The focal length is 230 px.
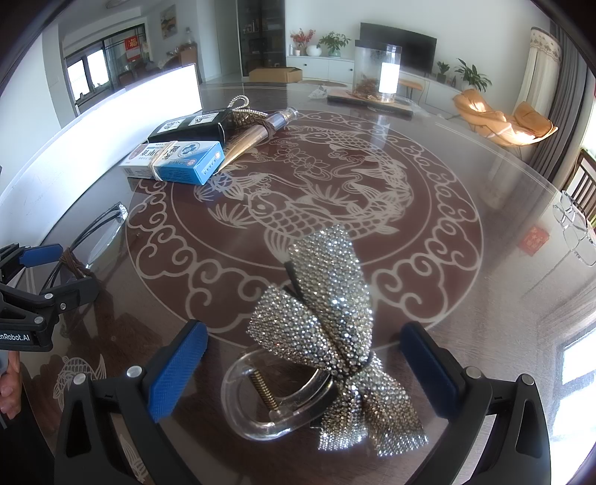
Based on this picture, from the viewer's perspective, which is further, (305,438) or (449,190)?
(449,190)

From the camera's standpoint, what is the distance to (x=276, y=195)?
0.590ft

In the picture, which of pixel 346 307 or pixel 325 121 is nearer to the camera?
pixel 346 307

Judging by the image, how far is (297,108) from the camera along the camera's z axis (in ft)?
1.03

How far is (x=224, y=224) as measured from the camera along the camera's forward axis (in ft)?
0.53

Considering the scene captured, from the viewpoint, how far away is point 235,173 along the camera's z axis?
0.20 m

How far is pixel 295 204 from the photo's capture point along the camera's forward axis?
0.568 feet

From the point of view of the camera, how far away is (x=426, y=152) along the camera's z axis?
9.43 inches

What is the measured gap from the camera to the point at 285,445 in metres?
0.08

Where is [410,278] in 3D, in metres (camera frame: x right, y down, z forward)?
(0.069, 0.014, 0.134)

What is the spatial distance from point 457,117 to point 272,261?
2249 millimetres

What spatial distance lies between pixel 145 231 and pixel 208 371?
0.427 ft

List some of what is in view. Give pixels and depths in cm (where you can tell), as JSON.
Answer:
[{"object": "brown tube", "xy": [257, 136], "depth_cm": 22.3}, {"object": "rhinestone bow hair clip", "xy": [327, 336], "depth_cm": 6.6}, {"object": "glasses", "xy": [100, 231]}]

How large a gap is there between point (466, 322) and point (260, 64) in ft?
12.31

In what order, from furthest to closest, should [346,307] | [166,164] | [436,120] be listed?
[436,120]
[166,164]
[346,307]

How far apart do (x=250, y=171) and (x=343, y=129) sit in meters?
0.14

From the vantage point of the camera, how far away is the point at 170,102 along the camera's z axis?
0.28 m

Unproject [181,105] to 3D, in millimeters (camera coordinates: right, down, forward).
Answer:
(-216, -270, 304)
